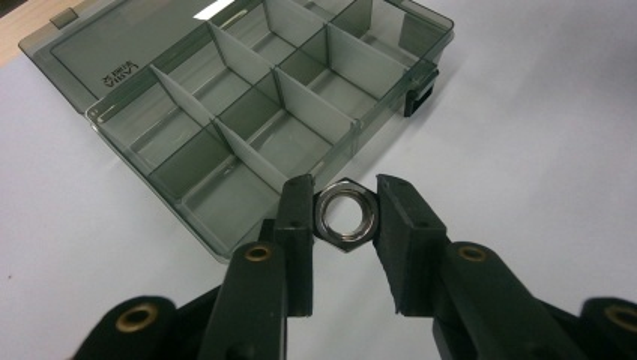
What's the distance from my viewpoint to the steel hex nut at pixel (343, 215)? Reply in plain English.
19.9 centimetres from the camera.

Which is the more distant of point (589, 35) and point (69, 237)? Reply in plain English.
That would be point (589, 35).

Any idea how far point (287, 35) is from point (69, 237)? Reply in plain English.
20.7 centimetres or so.

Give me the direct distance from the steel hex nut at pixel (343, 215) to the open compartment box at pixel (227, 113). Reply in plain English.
roughly 9.1 centimetres

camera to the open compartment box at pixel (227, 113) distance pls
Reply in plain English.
It's 18.8 centimetres away.

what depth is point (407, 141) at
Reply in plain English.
Estimated at 21.6 centimetres.

